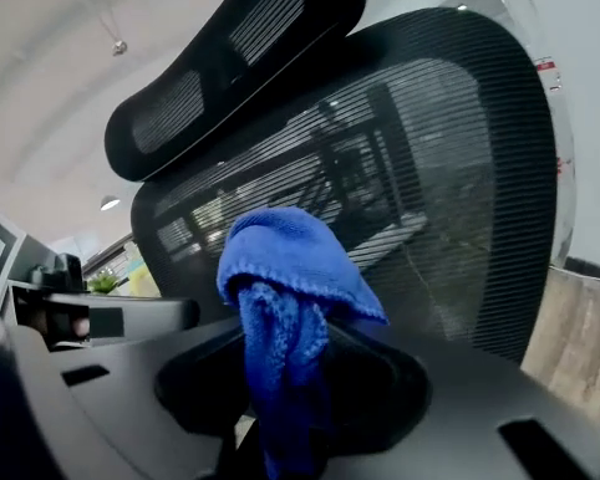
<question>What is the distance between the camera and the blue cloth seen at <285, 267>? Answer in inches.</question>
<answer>It's roughly 3.2 inches from the lens.</answer>
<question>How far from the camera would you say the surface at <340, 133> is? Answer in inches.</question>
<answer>The depth is 5.2 inches.</answer>
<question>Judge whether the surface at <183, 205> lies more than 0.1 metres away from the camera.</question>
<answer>yep</answer>
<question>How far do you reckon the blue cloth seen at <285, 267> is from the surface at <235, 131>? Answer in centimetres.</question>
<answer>approx 15.8 centimetres</answer>
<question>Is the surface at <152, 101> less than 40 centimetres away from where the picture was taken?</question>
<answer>yep</answer>
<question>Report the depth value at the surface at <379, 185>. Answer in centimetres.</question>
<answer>It's about 13.6 centimetres away.</answer>
